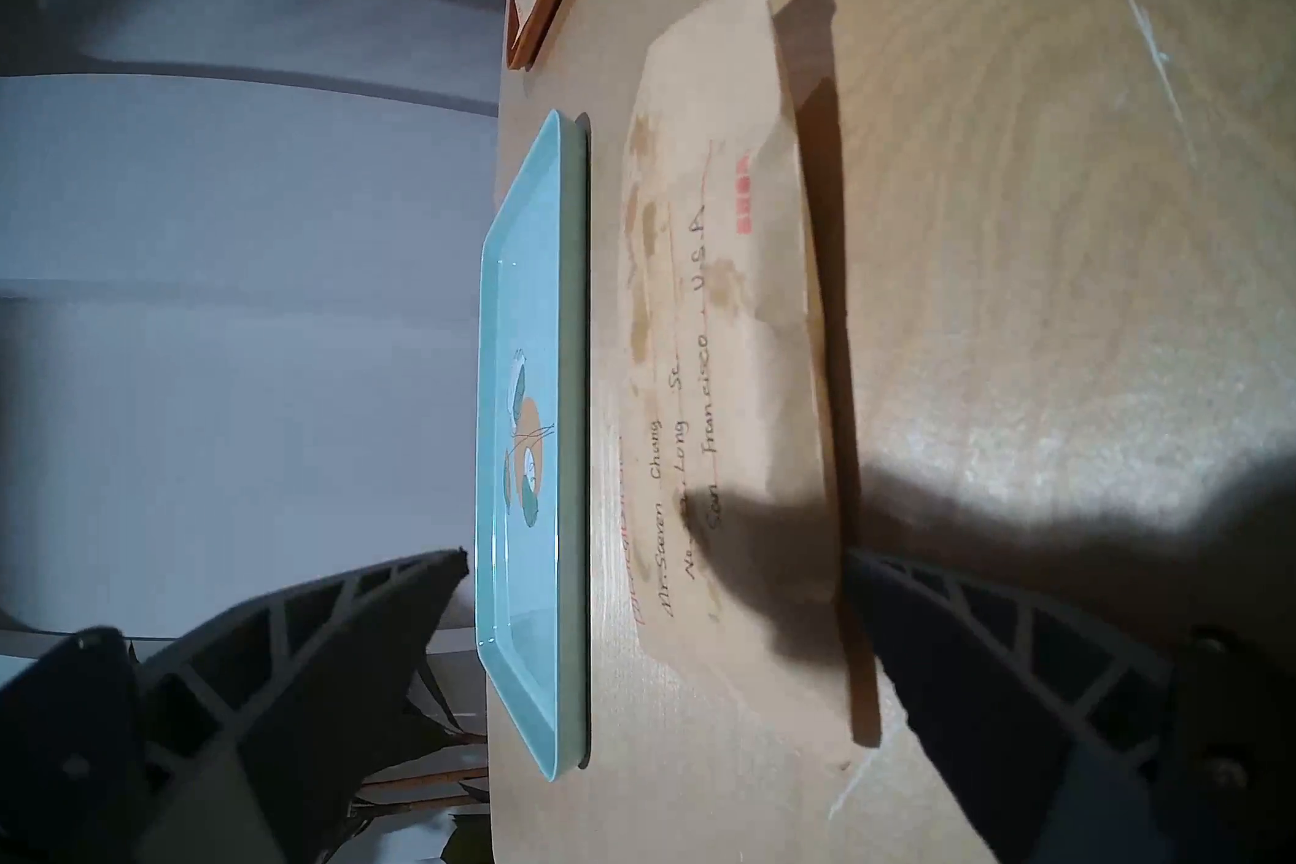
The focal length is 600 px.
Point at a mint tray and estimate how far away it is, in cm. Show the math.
Position in the image: (536, 266)
Edge pixels: (530, 149), (532, 755)
Apparent span = sqrt((532 - 530)**2 + (755 - 149)**2) = 606 px
Physical span ~ 34.4 cm
Depth = focal length * physical span / apparent span = 600 * 34.4 / 606 = 34.1 cm
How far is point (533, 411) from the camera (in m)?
0.357
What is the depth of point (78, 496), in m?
1.139
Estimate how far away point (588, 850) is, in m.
0.266
